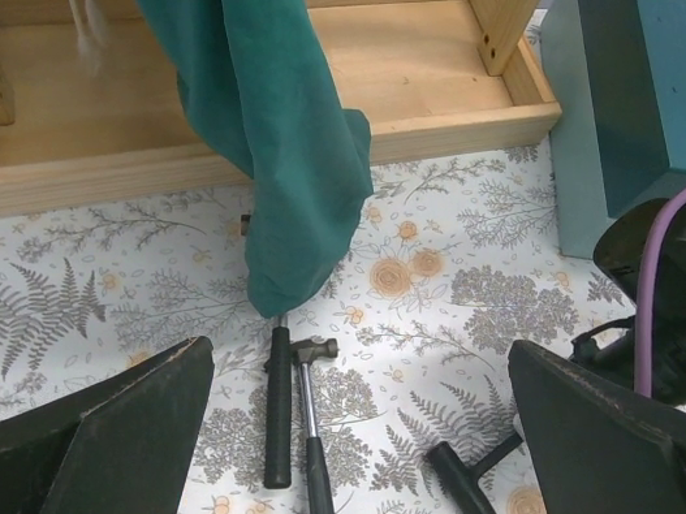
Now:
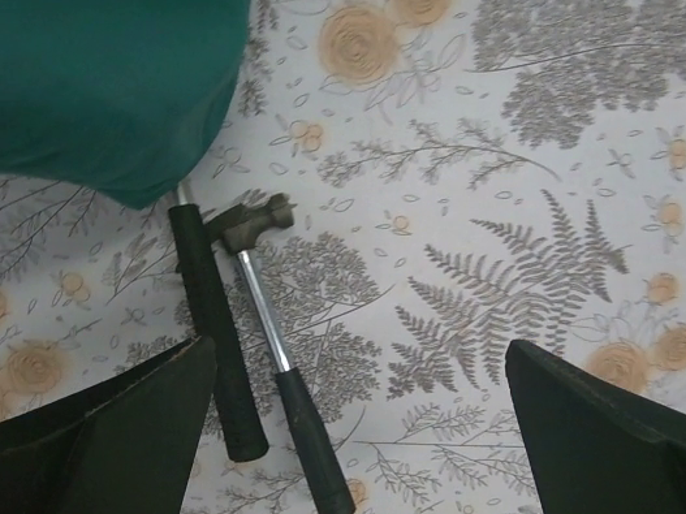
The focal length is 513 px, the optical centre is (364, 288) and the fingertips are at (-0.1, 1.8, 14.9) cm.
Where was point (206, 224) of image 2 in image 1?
[290, 343]
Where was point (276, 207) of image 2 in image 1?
[331, 343]
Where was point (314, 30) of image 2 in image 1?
[369, 266]
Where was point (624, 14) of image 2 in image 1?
[532, 293]
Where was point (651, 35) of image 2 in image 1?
[547, 306]
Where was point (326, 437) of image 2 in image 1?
[328, 486]
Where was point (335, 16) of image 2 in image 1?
[381, 262]
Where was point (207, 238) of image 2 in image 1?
[289, 352]
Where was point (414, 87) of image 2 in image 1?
[417, 304]
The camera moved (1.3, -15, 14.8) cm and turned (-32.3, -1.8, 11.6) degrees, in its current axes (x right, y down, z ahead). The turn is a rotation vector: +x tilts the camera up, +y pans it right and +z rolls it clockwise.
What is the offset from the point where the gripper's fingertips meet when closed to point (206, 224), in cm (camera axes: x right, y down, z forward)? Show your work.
Same point in image 1: (290, 343)
Lens distortion: small
With the camera's turn undone = (290, 343) rotated by (32.3, 1.8, -11.6) degrees = (282, 53)
Disparity in y = 53 - 224 = -171 px
Pixels from centre = 53 - 288 = -235 px
Depth = (focal length * move down - pixels from centre * move ahead) / disparity = (513 * (-15) - (-235) * 14.8) / (-171) = (-7695 - (-3478)) / (-171) = -4217 / (-171) = 24.7 cm
Right of the camera = (x - centre x) * depth / focal length = (206 - 364) * 24.7 / 513 = -7.6 cm
Down from the camera = (y - centre y) * depth / focal length = (224 - 288) * 24.7 / 513 = -3.1 cm
From the fingertips = (right, down, depth) - fingertips = (-7.6, -3.1, 24.7) - (-0.1, 1.8, 14.9) = (-7.5, -4.9, 9.8) cm
Would the fingertips close on that exact spot? no
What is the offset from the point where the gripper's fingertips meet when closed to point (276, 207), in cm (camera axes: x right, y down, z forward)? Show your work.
Same point in image 1: (331, 343)
Lens distortion: small
With the camera's turn undone = (331, 343) rotated by (32.3, 1.8, -11.6) degrees = (326, 43)
Disparity in y = 43 - 207 = -164 px
Pixels from centre = 43 - 288 = -245 px
Depth = (focal length * move down - pixels from centre * move ahead) / disparity = (513 * (-15) - (-245) * 14.8) / (-164) = (-7695 - (-3626)) / (-164) = -4069 / (-164) = 24.8 cm
Right of the camera = (x - centre x) * depth / focal length = (276 - 364) * 24.8 / 513 = -4.3 cm
Down from the camera = (y - centre y) * depth / focal length = (207 - 288) * 24.8 / 513 = -3.9 cm
From the fingertips = (right, down, depth) - fingertips = (-4.3, -3.9, 24.8) - (-0.1, 1.8, 14.9) = (-4.2, -5.7, 9.9) cm
Would the fingertips close on that exact spot? no
